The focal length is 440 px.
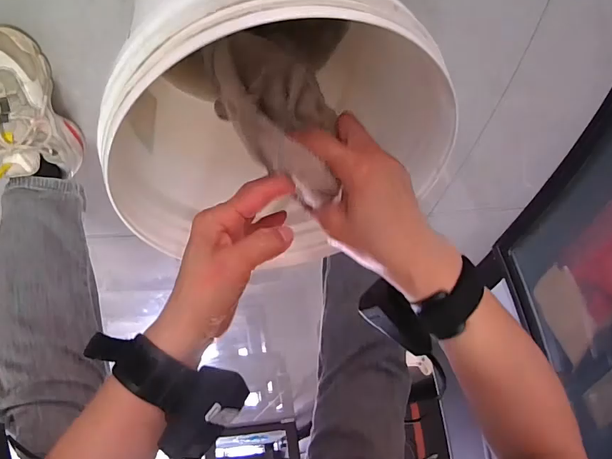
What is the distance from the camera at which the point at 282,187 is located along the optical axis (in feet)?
1.008

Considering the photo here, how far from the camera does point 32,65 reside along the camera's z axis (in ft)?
1.282

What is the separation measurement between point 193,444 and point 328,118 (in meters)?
0.251

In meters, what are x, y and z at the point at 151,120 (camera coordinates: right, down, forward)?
(-0.143, -0.103, 0.386)

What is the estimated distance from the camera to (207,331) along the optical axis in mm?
274

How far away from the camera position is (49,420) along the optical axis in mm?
297

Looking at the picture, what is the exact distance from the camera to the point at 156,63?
0.678 ft

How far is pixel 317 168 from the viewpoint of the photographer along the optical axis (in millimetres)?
299

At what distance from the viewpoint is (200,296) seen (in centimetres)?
26.5

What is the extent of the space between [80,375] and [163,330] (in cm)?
13.9

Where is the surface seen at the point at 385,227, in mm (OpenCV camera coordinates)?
(53, -1, 290)

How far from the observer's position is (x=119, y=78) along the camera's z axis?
227 millimetres

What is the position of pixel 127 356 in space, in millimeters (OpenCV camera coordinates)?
(-115, 87, 267)

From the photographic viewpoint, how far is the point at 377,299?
0.341 meters
